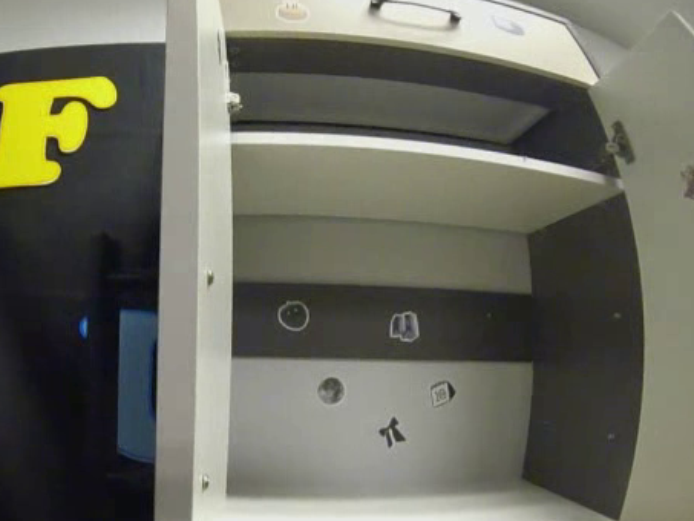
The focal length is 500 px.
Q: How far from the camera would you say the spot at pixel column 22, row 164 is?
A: The camera is 839 millimetres from the spot at pixel column 22, row 164.
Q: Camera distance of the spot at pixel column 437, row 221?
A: Somewhere near 763 millimetres.
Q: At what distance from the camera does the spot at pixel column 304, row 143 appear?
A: That's 504 millimetres.
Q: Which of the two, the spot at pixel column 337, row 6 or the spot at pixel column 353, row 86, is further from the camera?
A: It's the spot at pixel column 353, row 86.
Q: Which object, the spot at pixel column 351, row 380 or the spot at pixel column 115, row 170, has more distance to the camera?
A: Looks like the spot at pixel column 115, row 170.
